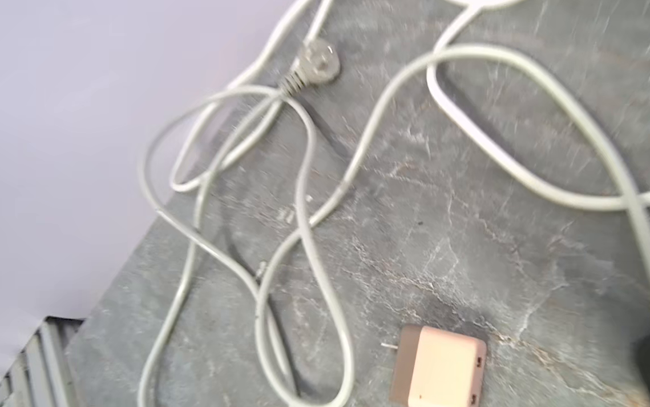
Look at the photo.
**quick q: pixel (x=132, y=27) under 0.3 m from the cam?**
no

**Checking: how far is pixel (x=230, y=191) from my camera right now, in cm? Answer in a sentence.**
In this image, the depth of pixel (x=230, y=191) is roughly 39.8 cm.

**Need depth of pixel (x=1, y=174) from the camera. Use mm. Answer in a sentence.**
The camera is separated from pixel (x=1, y=174) by 440 mm.

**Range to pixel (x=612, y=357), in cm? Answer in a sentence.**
The range from the camera to pixel (x=612, y=357) is 16.2 cm.

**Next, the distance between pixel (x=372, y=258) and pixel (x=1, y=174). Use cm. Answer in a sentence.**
The estimated distance from pixel (x=1, y=174) to pixel (x=372, y=258) is 37.6 cm.

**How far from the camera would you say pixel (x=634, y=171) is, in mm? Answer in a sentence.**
The distance from the camera to pixel (x=634, y=171) is 185 mm.

